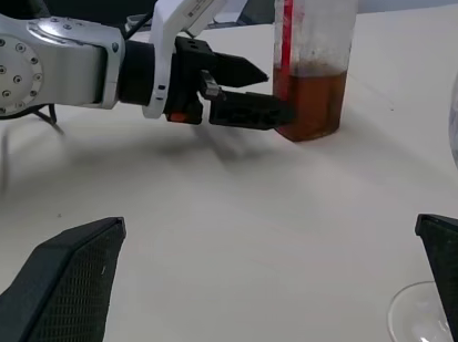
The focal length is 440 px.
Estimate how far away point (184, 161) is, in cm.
36.0
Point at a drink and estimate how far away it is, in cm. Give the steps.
Pixel: (311, 100)
Opposite edges: (274, 32), (351, 39)
Apparent size = √((351 - 274)² + (39 - 32)²) = 77 px
Physical size ≈ 6.5 cm
Distance = focal length × physical size / apparent size = 440 × 6.5 / 77 = 37.1 cm
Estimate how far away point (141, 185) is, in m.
0.331
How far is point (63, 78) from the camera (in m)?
0.324
